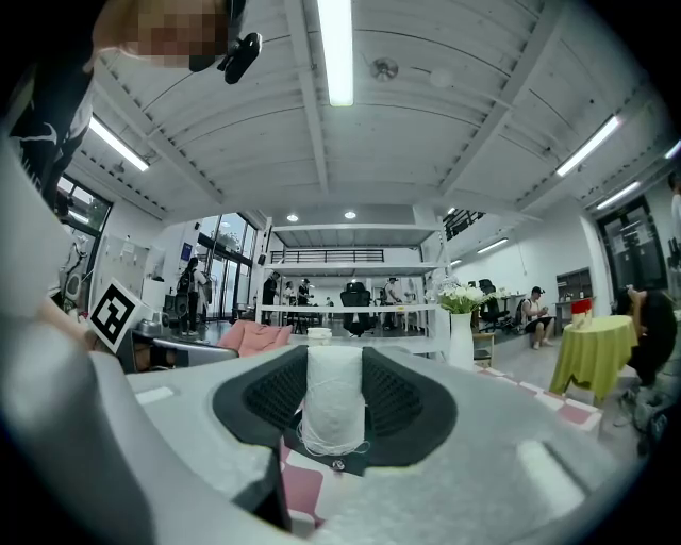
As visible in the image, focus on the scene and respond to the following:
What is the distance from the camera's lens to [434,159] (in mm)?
1749

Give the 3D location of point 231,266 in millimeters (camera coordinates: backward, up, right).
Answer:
(-5668, 110, -4144)

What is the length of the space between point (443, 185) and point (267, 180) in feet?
9.11

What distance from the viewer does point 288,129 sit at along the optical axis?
1419 millimetres

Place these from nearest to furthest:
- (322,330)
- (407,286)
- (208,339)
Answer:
(322,330) < (208,339) < (407,286)

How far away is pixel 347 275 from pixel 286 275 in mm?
790

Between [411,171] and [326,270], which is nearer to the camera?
[326,270]

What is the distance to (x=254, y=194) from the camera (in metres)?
2.43

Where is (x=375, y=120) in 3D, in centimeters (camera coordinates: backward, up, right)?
(-134.4, 160.1, 40.8)

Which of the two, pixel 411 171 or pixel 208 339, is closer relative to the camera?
pixel 411 171

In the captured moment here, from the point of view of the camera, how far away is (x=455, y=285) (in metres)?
0.50

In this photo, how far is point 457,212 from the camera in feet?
14.10

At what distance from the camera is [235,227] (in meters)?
5.73

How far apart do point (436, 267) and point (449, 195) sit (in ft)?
5.32

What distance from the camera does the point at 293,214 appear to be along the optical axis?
5.58m

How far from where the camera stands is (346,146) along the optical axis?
1701 millimetres

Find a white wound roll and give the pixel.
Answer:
(333,410)

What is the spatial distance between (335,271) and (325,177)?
1.32 m
